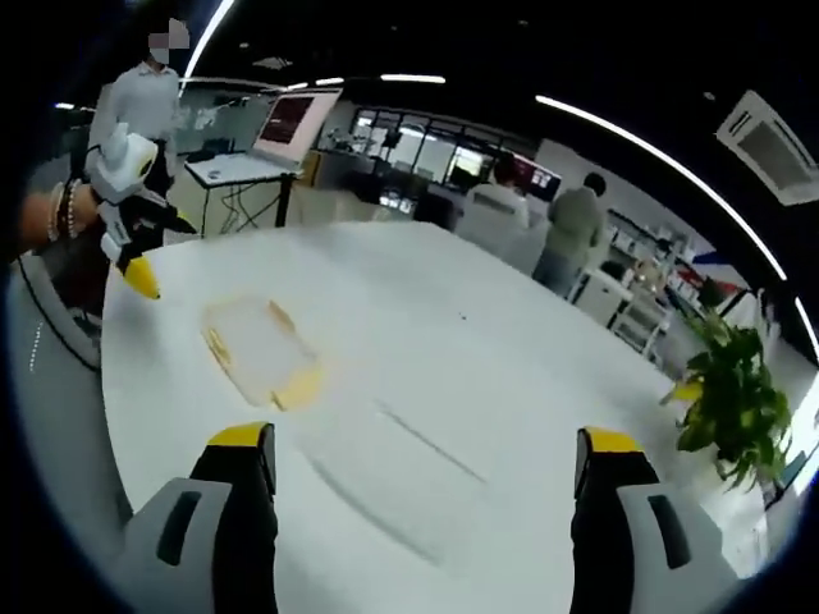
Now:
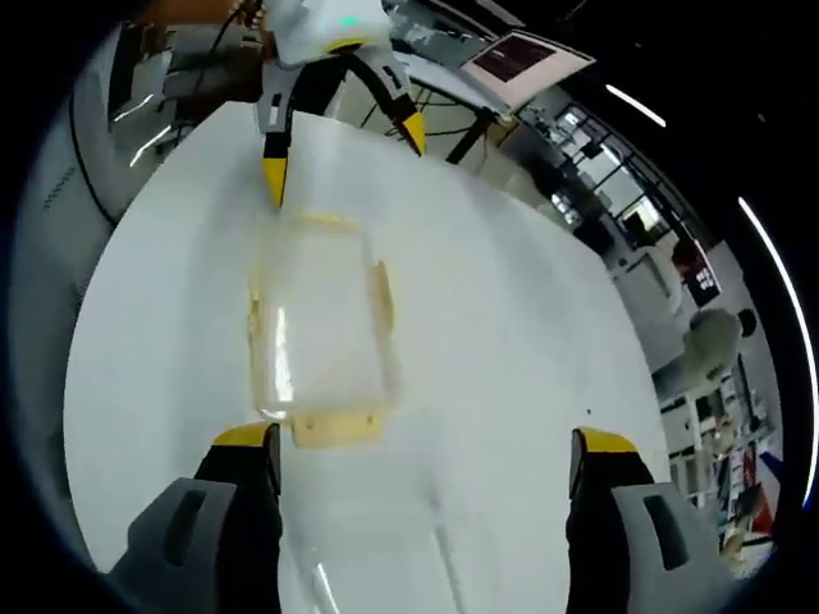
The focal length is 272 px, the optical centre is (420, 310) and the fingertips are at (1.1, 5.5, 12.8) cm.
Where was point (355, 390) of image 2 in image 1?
[294, 369]
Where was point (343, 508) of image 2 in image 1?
[318, 426]
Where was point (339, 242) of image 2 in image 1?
[239, 308]
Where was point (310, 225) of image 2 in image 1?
[216, 310]
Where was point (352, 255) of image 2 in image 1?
[253, 309]
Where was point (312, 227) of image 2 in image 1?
[218, 310]
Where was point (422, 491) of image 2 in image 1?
[365, 399]
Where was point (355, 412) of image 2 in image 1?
[299, 379]
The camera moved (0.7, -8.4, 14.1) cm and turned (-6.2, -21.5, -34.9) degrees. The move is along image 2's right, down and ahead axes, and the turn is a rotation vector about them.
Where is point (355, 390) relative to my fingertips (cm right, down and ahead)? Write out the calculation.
In image 1: (294, 369)
Lens distortion: too large to triangulate
Estimated depth ≈ 18.6 cm
Right of the camera ≈ -4.7 cm
Down from the camera ≈ 5.8 cm
Offset = (right, down, depth) - fingertips = (-4.7, 5.8, 18.6) - (1.1, 5.5, 12.8) = (-5.8, 0.3, 5.8) cm
Between the fingers? no
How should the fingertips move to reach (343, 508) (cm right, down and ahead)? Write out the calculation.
In image 1: (318, 426)
Lens distortion: too large to triangulate
Estimated depth ≈ 13.7 cm
Right of the camera ≈ -5.0 cm
Down from the camera ≈ 12.9 cm
Offset = (right, down, depth) - fingertips = (-5.0, 12.9, 13.7) - (1.1, 5.5, 12.8) = (-6.1, 7.4, 0.9) cm
Between the fingers? no
